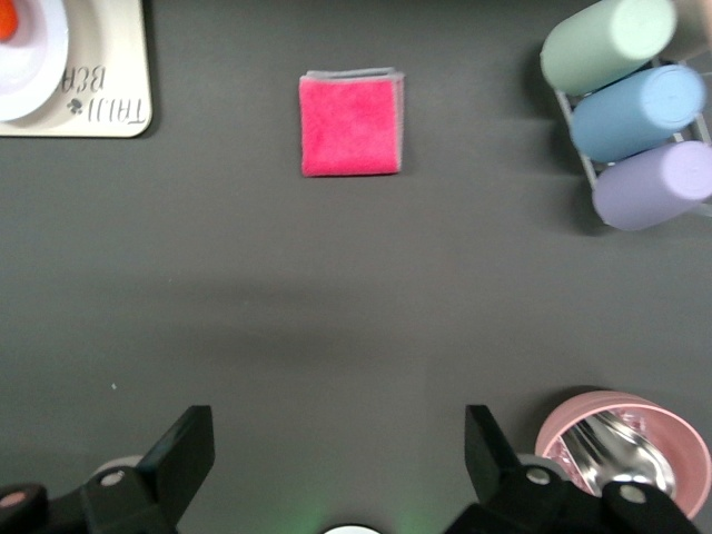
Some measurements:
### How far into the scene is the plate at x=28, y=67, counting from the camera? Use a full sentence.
Along the camera's viewing axis, the plate at x=28, y=67 is 0.546 m out.

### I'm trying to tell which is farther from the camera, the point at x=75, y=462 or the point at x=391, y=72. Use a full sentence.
Of the point at x=75, y=462 and the point at x=391, y=72, the one farther from the camera is the point at x=75, y=462.

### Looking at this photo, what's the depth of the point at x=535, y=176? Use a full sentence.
The camera is separated from the point at x=535, y=176 by 0.522 m.

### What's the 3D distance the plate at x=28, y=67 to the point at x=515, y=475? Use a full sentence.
From the plate at x=28, y=67 to the point at x=515, y=475 it is 0.709 m.

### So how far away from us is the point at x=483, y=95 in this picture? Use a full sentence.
The camera sees the point at x=483, y=95 at a depth of 0.506 m.

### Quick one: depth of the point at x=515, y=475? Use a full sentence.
The estimated depth of the point at x=515, y=475 from the camera is 0.108 m.

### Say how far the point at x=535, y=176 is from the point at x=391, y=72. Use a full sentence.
A straight line from the point at x=535, y=176 to the point at x=391, y=72 would be 0.214 m long.

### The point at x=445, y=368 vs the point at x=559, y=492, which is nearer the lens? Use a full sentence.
From the camera's viewpoint, the closer of the point at x=445, y=368 and the point at x=559, y=492 is the point at x=559, y=492.

